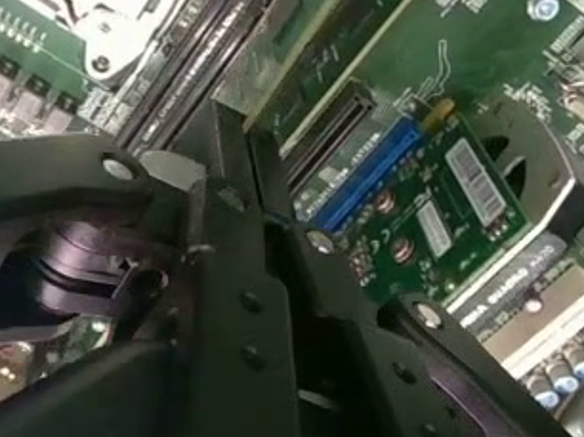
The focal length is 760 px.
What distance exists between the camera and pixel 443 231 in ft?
0.631

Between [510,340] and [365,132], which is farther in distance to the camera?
[510,340]

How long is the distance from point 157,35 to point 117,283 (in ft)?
0.374

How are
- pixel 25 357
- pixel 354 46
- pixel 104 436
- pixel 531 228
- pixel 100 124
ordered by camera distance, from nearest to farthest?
pixel 104 436
pixel 531 228
pixel 354 46
pixel 100 124
pixel 25 357

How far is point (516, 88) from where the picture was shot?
230 millimetres

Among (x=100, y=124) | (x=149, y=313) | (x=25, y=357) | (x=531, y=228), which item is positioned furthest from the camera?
(x=25, y=357)

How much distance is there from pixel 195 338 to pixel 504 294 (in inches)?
4.46

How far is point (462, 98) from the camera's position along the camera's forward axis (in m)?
0.230

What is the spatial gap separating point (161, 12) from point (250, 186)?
89 millimetres

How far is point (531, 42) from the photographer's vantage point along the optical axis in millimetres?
222

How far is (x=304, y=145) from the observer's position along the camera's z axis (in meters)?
0.232

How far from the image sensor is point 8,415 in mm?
70

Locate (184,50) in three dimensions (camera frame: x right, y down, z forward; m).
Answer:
(-0.031, -0.048, 0.215)

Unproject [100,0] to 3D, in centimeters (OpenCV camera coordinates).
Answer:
(-5.3, -6.0, 20.1)

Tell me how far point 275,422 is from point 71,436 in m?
0.021

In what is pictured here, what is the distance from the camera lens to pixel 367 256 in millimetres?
215

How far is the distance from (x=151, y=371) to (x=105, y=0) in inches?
5.60

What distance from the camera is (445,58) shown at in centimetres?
22.3

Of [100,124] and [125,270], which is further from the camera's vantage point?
[100,124]

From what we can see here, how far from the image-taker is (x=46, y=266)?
11.0 centimetres

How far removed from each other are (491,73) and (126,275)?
0.481 ft

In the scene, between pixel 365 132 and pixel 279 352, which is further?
pixel 365 132

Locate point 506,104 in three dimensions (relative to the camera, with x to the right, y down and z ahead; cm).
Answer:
(5.4, -3.0, 20.3)
